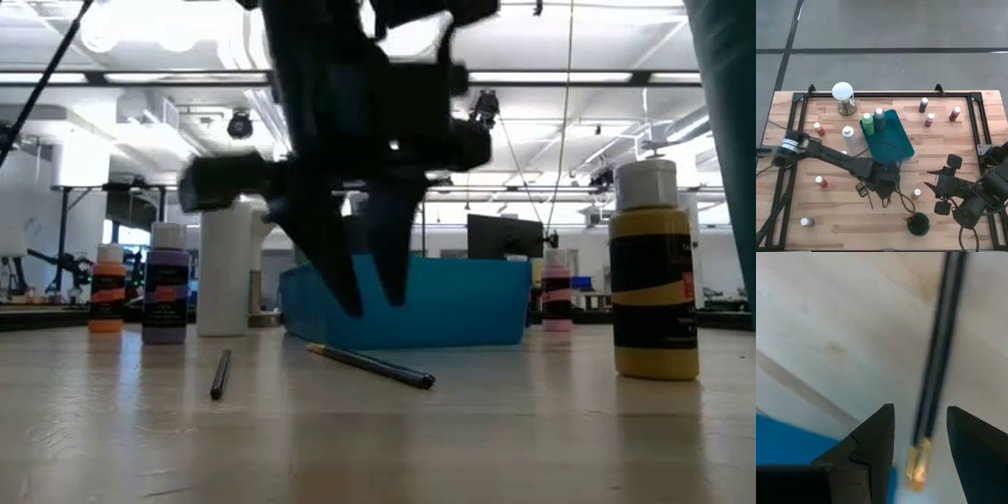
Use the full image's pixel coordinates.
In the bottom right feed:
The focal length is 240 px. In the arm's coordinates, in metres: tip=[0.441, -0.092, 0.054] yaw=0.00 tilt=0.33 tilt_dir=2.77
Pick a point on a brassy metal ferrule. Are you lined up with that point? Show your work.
Brassy metal ferrule: at (916, 464)
Spot straight below the gripper: (934, 392)
Offset right in the image: about -0.011 m
Offset up in the image: about -0.052 m
Image right, in the arm's axes = (cos(yaw), sin(yaw)) = (cos(0.00), sin(0.00)) = (1.000, 0.000)
Image up, in the arm's axes = (-sin(yaw), cos(yaw)) = (0.000, 1.000)
Move = offset right * image right + offset up * image up = -0.011 * (1.000, 0.000) + (-0.052) * (0.000, 1.000) = (-0.011, -0.052) m
Goal = tip + move = (0.441, -0.092) + (-0.011, -0.052) = (0.430, -0.144) m
Length of the move = sqrt((-0.011)^2 + (-0.052)^2) = 0.053 m
Lined up (within 0.02 m)? 0.053 >= 0.02, so no
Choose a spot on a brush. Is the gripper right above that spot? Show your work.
Brush: at (938, 364)
Spot straight below the gripper: (934, 392)
Offset right in the image: about 0.002 m
Offset up in the image: about 0.018 m
Image right, in the arm's axes = (cos(yaw), sin(yaw)) = (cos(0.00), sin(0.00)) = (1.000, 0.000)
Image up, in the arm's axes = (-sin(yaw), cos(yaw)) = (0.000, 1.000)
Move = offset right * image right + offset up * image up = 0.002 * (1.000, 0.000) + 0.018 * (0.000, 1.000) = (0.002, 0.018) m
Goal = tip + move = (0.441, -0.092) + (0.002, 0.018) = (0.443, -0.074) m
Length of the move = sqrt(0.002^2 + 0.018^2) = 0.018 m
Lined up (within 0.02 m)? 0.018 < 0.02, so yes
